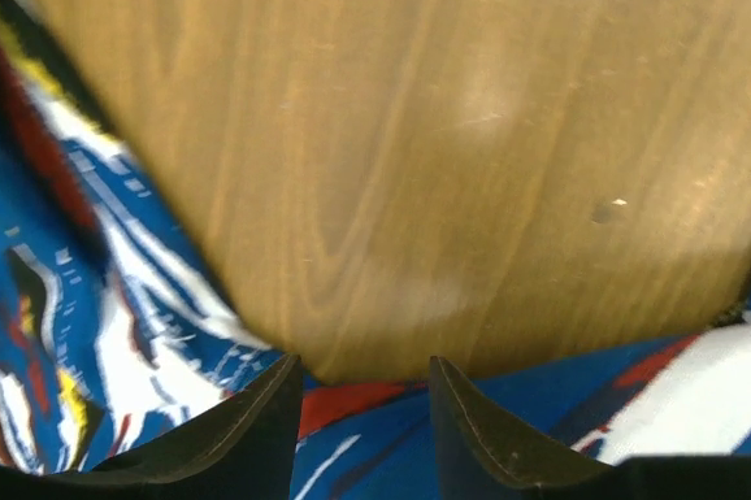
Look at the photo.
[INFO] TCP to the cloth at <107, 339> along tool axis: 4.4 cm.
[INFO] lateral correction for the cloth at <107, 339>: Left.
